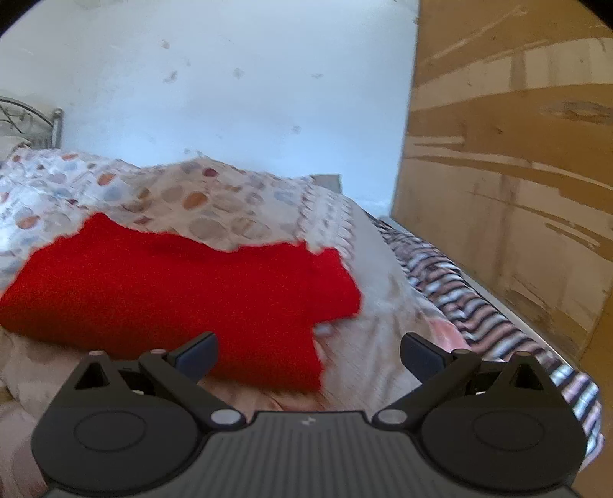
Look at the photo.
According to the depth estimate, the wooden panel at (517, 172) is 61.5 centimetres from the camera.
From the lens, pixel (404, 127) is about 144.3 centimetres away.
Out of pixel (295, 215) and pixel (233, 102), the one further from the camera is pixel (233, 102).
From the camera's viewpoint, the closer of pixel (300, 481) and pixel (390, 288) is pixel (300, 481).
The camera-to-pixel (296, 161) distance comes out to 149.4 centimetres.
